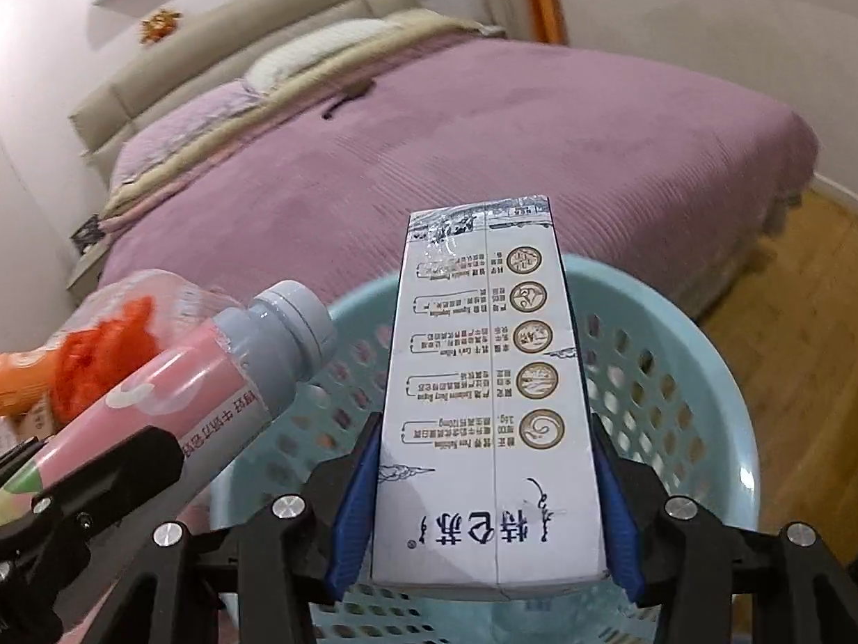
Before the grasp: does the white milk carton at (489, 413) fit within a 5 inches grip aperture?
Yes.
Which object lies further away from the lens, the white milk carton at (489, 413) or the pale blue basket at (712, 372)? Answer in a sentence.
Of the white milk carton at (489, 413) and the pale blue basket at (712, 372), the more distant from the viewpoint is the pale blue basket.
